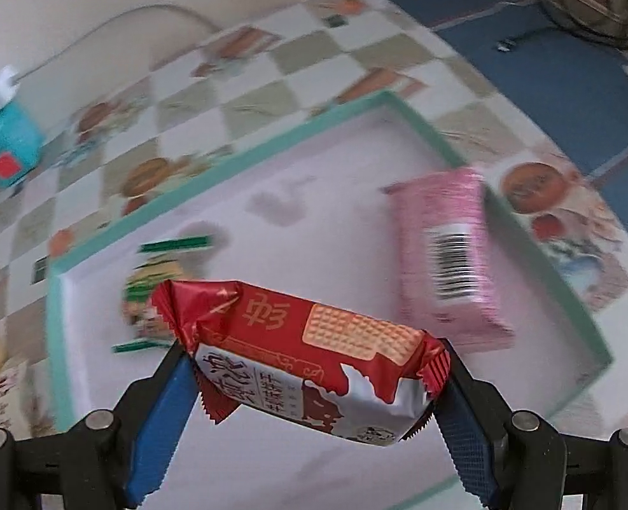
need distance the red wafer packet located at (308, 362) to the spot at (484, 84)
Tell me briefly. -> I'd say 29.2 cm.
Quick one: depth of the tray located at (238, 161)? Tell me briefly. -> I'd estimate 26.2 cm.
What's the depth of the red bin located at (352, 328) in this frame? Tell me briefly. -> I don't see any red bin in this image.
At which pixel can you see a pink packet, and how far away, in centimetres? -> (448, 253), 17.7 cm
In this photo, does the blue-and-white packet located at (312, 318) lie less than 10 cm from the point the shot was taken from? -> I don't see the blue-and-white packet anywhere in the frame.
